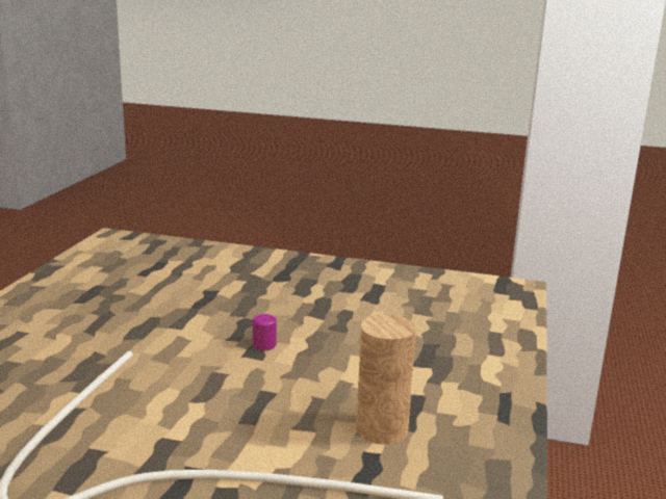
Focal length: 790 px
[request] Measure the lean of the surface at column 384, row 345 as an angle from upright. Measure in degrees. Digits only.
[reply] 0
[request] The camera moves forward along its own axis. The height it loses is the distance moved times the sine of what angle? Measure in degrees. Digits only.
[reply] 21
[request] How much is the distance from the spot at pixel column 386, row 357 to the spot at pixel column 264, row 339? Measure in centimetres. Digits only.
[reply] 18.4
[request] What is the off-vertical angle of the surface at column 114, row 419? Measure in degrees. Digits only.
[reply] 90
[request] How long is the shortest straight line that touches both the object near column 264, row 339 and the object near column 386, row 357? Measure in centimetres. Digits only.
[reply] 13.7
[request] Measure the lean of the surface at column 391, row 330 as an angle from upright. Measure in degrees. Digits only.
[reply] 90
